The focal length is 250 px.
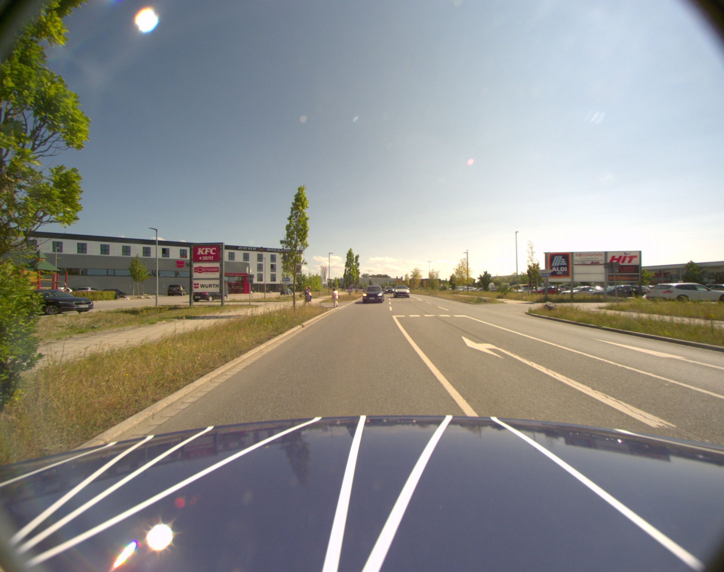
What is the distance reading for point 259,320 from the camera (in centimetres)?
966

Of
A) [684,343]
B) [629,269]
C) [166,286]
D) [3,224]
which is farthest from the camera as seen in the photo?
[166,286]

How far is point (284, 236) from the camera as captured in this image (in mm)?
13648

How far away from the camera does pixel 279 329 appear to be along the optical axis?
8540 millimetres

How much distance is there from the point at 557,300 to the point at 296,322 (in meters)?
23.3

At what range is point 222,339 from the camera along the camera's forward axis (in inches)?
276

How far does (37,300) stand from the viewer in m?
14.1

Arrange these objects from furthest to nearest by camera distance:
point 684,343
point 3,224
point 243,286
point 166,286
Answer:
1. point 243,286
2. point 166,286
3. point 684,343
4. point 3,224

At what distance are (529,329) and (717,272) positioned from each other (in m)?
80.0

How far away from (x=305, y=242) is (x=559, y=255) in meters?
23.4

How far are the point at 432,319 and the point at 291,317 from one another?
6.63 meters

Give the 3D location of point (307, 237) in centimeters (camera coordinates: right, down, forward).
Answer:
(-309, -282, 1394)

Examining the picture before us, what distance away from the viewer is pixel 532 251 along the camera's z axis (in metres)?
28.2

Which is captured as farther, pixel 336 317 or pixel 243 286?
pixel 243 286

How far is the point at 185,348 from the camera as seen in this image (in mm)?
6469

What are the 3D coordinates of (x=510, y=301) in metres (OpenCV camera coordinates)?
(15.07, 1.28, 26.12)

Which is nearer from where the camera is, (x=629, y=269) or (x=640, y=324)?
(x=640, y=324)

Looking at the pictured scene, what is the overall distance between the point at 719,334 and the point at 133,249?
309ft

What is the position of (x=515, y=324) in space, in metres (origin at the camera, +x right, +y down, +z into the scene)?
(6.68, 1.55, 11.17)

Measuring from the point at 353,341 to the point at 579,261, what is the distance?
2594 cm

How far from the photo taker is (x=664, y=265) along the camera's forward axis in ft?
188

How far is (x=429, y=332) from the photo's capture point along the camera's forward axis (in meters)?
9.05

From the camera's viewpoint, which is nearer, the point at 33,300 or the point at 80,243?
the point at 33,300
